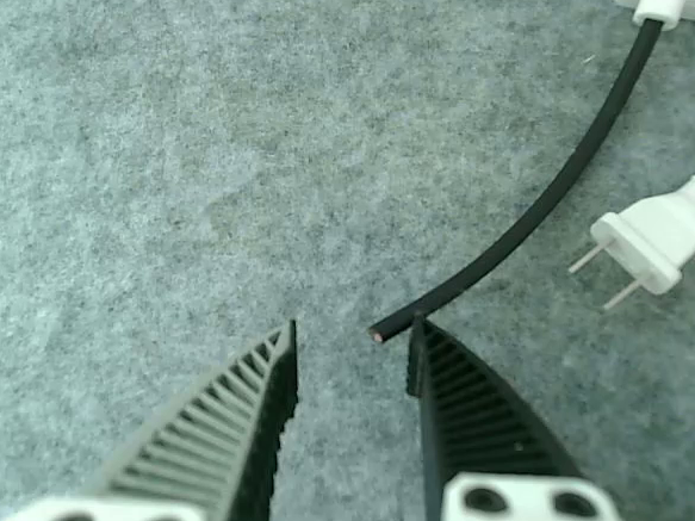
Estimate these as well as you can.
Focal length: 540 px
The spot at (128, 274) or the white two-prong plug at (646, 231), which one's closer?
The white two-prong plug at (646, 231) is nearer the lens.

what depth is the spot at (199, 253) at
I'd estimate 17.5 centimetres.

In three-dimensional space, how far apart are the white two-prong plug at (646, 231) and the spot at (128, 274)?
About 15.4 centimetres, straight-line.

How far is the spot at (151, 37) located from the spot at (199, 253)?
The distance is about 8.7 centimetres.

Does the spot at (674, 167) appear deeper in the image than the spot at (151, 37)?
no

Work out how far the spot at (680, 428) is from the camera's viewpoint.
I'd say 13.5 centimetres.

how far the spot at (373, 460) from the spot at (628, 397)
Close to 6.9 centimetres.

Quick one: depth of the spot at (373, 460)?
I'd estimate 14.8 centimetres.

